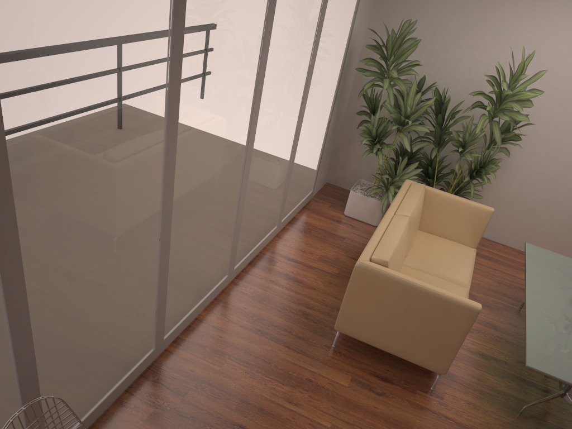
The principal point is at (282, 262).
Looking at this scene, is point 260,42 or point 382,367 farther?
point 382,367

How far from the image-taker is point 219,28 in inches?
101

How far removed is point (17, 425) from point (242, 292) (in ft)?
7.10

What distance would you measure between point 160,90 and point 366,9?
358cm

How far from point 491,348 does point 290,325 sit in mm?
1724

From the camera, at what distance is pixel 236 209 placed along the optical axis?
3716 mm

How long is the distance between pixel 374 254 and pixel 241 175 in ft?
3.64

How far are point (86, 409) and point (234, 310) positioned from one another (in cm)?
146

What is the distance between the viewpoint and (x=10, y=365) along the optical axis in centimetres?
203

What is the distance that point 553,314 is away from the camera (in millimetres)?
3716

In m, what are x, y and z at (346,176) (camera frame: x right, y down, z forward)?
(0.80, -1.08, 6.17)

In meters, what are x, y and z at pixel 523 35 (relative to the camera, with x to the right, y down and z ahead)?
(2.34, -2.20, 4.78)

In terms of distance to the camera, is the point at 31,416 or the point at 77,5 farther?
the point at 31,416

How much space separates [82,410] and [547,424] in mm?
3138

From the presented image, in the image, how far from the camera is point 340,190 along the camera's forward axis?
6190 millimetres

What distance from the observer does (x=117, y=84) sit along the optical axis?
200cm

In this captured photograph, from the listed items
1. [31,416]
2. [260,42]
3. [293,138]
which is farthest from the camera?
[293,138]

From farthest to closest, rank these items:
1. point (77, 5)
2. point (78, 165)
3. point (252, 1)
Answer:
point (252, 1), point (78, 165), point (77, 5)

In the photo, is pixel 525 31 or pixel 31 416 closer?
pixel 31 416

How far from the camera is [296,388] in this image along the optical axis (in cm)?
339

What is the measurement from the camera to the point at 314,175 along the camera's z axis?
219 inches

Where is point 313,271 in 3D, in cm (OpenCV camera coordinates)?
(29, 8, 460)

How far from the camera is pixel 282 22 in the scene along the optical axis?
10.6 ft
